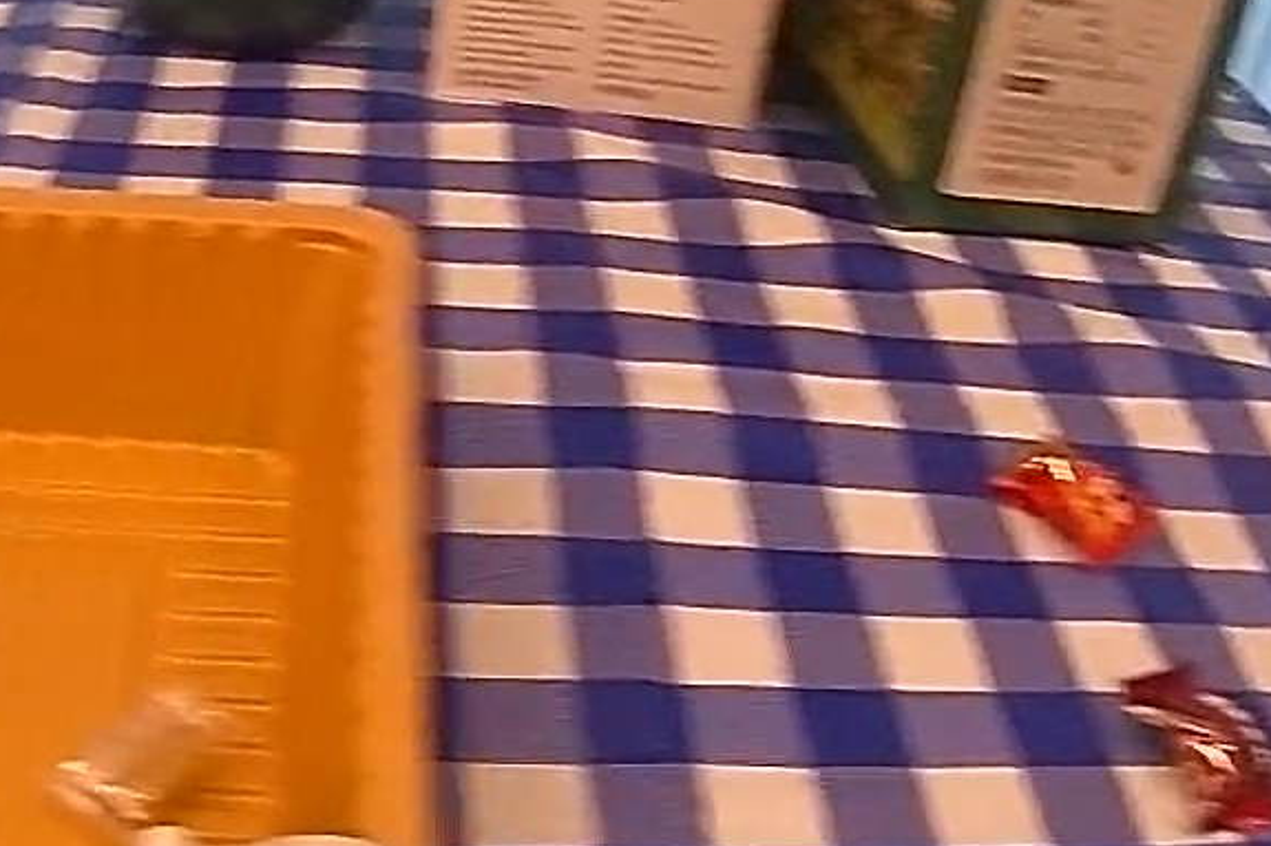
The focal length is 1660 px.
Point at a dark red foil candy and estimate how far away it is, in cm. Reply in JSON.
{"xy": [1221, 758], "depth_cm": 41.4}
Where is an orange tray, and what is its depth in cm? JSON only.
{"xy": [91, 449], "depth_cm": 43.9}
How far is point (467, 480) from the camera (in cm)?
46.1
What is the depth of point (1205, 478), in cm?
53.3
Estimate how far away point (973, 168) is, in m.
0.610
